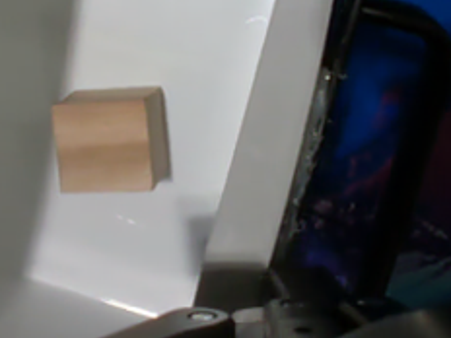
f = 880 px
I'm curious how wide the small wooden block is.
[A] 6.5 cm
[B] 3.7 cm

[B] 3.7 cm

